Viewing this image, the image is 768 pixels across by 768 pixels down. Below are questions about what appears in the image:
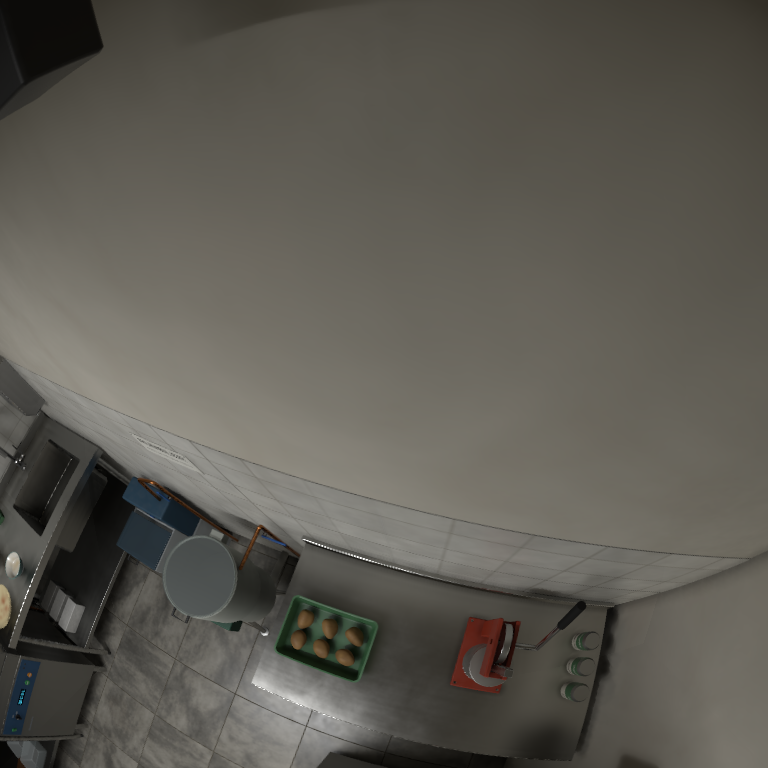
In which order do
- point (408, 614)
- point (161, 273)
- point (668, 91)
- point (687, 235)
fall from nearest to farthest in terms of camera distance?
1. point (668, 91)
2. point (687, 235)
3. point (161, 273)
4. point (408, 614)

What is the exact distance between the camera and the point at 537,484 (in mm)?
461

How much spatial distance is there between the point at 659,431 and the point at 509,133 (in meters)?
0.30

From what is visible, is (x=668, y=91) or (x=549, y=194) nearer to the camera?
(x=668, y=91)

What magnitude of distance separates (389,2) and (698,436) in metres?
0.43

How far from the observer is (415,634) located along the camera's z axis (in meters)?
1.09

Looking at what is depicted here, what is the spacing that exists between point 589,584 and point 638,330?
0.93m

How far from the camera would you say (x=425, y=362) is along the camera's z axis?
338 millimetres

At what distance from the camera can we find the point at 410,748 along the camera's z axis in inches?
54.49

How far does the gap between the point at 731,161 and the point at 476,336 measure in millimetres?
223

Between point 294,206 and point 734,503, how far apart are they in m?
0.63

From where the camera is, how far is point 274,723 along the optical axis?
1490 millimetres

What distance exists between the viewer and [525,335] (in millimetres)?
276

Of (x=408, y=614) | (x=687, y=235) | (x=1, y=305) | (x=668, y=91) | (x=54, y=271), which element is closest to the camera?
(x=668, y=91)

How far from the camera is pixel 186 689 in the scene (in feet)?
5.20

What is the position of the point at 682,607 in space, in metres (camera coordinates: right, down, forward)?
(0.787, 0.589, 0.672)

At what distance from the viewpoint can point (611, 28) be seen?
10.0cm

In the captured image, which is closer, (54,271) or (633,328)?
(633,328)

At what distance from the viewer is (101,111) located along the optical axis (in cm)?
19.6

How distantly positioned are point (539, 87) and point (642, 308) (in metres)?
0.16

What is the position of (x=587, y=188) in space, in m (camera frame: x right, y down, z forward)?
(0.113, -0.108, 0.173)

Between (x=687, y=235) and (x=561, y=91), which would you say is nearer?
(x=561, y=91)

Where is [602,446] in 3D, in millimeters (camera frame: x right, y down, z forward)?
(229, 66, 354)
